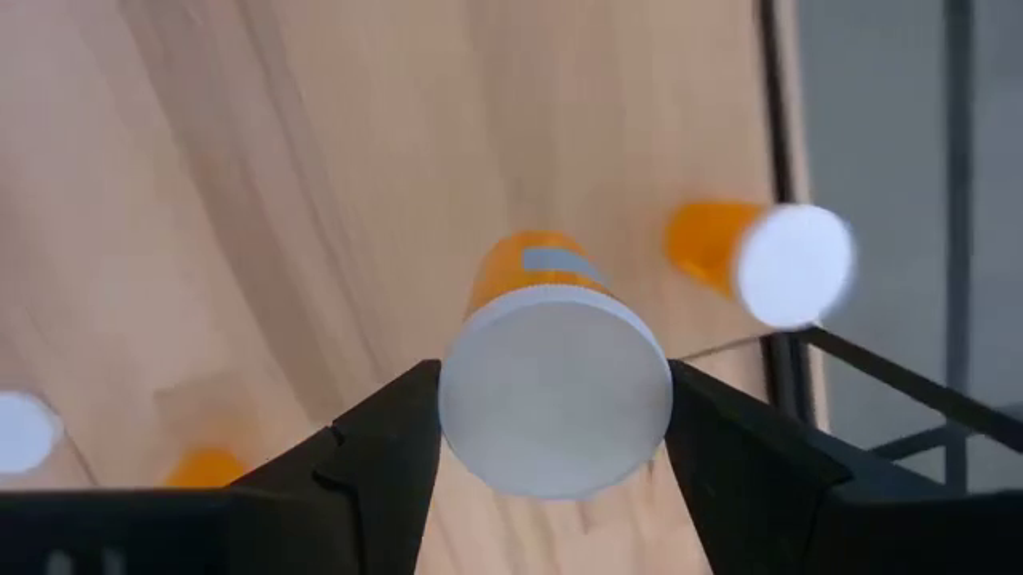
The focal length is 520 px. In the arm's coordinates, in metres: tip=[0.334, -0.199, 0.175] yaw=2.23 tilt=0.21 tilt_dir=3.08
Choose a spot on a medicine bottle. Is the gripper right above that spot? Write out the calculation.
Medicine bottle: at (552, 376)
Going straight down, the gripper lands at: (557, 378)
Gap right in the image: about -0.004 m
Gap up in the image: about 0.006 m
Image right, in the arm's axes = (cos(yaw), sin(yaw)) = (cos(2.23), sin(2.23)) = (-0.612, 0.790)
Image up, in the arm's axes = (-sin(yaw), cos(yaw)) = (-0.790, -0.612)
Move = gap right * image right + gap up * image up = -0.004 * (-0.612, 0.790) + 0.006 * (-0.790, -0.612) = (-0.002, -0.007) m
Target = tip + move = (0.334, -0.199) + (-0.002, -0.007) = (0.332, -0.206) m
Length of the move = sqrt((-0.002)^2 + (-0.007)^2) = 0.007 m
Lined up (within 0.02 m)? 0.007 < 0.02, so yes
